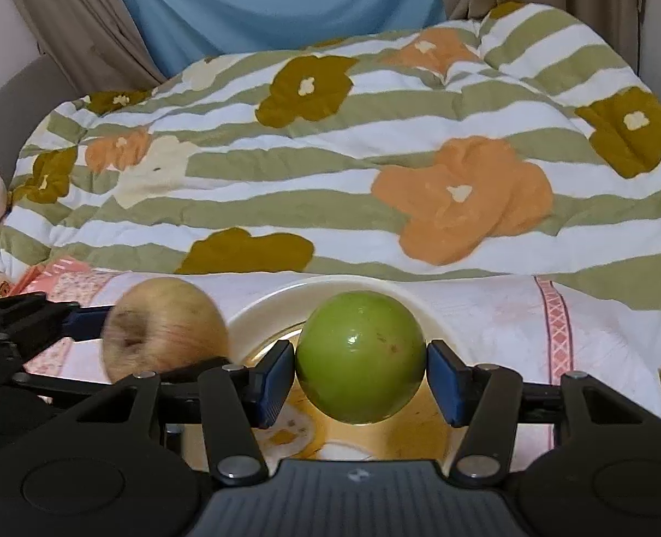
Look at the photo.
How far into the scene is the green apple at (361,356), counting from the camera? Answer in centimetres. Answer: 12.1 centimetres
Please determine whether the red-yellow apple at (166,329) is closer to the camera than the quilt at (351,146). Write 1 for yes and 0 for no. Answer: 1
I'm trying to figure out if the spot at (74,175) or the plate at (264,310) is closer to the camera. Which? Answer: the plate at (264,310)
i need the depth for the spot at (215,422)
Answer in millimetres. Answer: 74 millimetres
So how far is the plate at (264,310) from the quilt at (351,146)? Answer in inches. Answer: 19.9 inches
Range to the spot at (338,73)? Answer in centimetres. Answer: 81.1 centimetres
